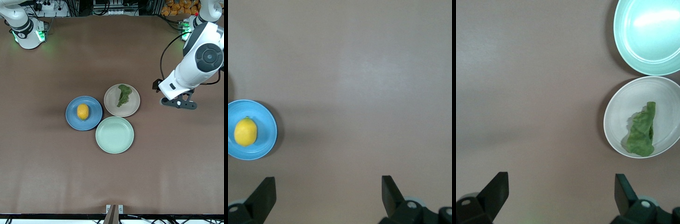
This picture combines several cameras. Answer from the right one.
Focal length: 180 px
fingers-to-beige plate at pixel 669,102 vertical offset, gripper frame: 2.6 inches up
jaw alignment to the dark green lettuce at pixel 641,131: 6.3 inches to the right, 0.1 inches up
the dark green lettuce at pixel 641,131 distance from lens: 15.8 inches
fingers-to-pale mint-green plate at pixel 660,32 vertical offset, gripper frame: 8.2 inches up
the beige plate at pixel 669,102 left/right of gripper: right
